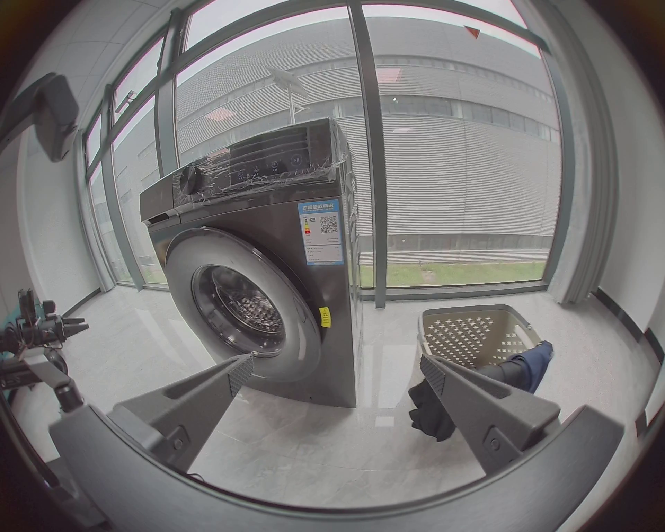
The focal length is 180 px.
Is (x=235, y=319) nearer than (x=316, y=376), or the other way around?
(x=316, y=376)

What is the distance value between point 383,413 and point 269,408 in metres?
0.44

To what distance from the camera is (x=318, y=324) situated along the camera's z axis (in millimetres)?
382

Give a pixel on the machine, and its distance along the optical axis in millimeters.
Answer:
(256, 256), 291 millimeters

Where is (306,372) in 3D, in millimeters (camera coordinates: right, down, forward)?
(-69, 274, 422)

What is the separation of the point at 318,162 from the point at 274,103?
1.02m

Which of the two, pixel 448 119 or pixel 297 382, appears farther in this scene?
pixel 448 119

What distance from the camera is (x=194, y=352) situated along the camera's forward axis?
84.3 cm

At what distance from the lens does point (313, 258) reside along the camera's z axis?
1.037 ft

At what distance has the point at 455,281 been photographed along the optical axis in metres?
1.12

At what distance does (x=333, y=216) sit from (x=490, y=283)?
56.62 inches

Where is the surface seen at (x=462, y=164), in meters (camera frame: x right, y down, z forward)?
(0.748, -0.584, 0.813)

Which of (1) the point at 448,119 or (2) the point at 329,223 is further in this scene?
(1) the point at 448,119

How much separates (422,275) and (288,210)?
110.9 cm

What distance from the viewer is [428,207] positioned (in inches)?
37.79

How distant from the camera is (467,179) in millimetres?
844

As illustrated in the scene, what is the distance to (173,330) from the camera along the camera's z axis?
3.329ft

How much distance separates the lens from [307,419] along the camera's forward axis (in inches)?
21.36
